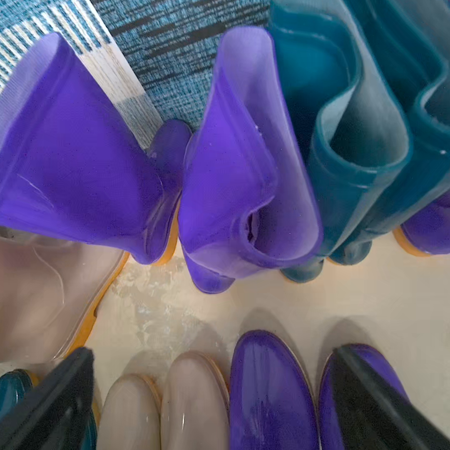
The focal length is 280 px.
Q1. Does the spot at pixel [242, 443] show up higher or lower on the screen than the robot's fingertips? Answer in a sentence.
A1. The spot at pixel [242, 443] is lower in the photo.

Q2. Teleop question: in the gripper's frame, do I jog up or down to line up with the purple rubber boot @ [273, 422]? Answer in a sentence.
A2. In the tool frame, the vertical direction toward the purple rubber boot @ [273, 422] is down.

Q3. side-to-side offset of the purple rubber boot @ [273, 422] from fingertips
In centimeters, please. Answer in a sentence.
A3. Taken left-right from the claw, the purple rubber boot @ [273, 422] is located 6.1 centimeters to the right.

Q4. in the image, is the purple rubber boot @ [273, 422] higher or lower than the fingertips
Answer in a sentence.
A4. The purple rubber boot @ [273, 422] is lower in the image.

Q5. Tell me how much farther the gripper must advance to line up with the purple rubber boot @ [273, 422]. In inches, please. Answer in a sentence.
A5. Measured along the approach axis, the fingertips are short of the purple rubber boot @ [273, 422] by 4.0 inches.

